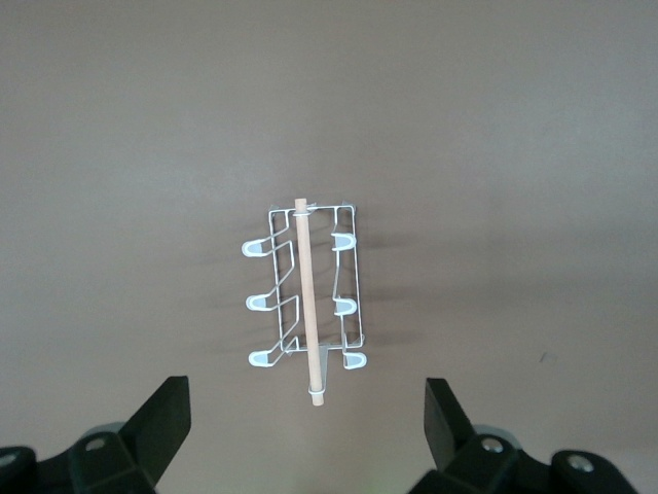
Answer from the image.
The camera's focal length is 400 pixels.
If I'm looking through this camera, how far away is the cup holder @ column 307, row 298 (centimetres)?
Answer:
46.6
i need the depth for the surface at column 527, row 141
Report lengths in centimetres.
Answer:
61.1
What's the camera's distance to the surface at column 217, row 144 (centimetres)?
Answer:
62.2
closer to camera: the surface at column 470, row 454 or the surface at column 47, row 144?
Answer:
surface at column 470, row 454
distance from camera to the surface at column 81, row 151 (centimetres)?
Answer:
62.8
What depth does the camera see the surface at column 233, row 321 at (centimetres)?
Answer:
65.8
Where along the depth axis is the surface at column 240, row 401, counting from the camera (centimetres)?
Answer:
67.6
